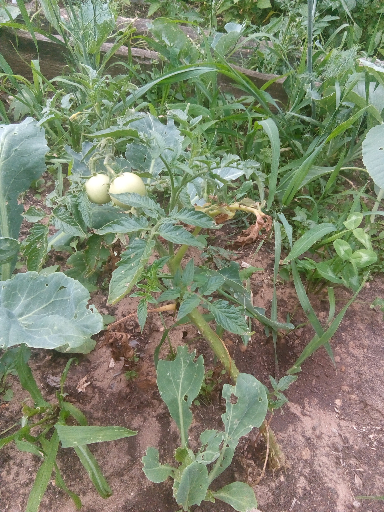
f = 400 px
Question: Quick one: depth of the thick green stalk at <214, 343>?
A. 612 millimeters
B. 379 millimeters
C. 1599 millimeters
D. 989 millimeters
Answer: A

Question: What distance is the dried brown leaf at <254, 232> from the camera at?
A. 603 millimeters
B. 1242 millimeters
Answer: A

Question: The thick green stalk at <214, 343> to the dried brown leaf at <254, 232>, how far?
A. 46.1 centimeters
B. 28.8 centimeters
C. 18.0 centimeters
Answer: C

